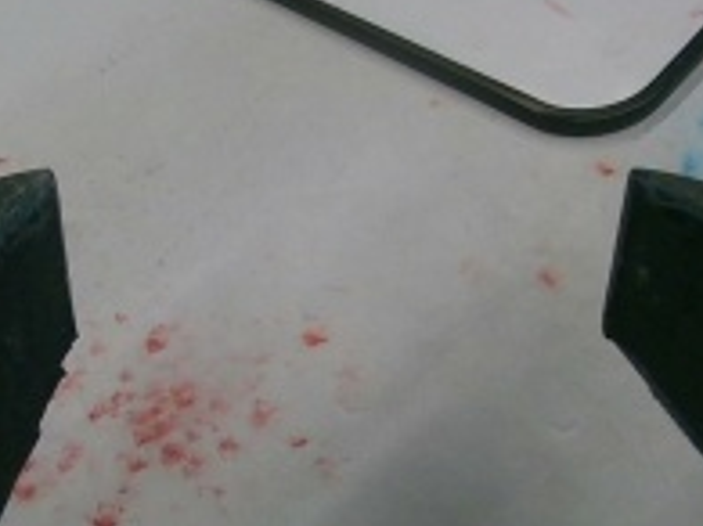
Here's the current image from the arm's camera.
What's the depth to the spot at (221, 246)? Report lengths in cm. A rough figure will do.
17 cm
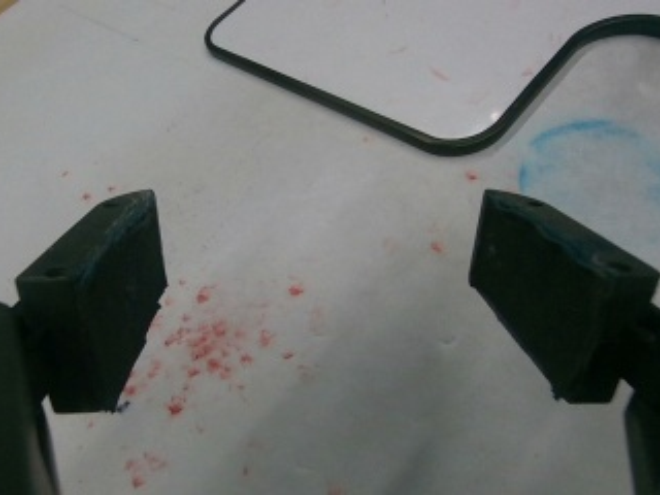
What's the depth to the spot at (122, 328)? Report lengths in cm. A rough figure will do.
8 cm
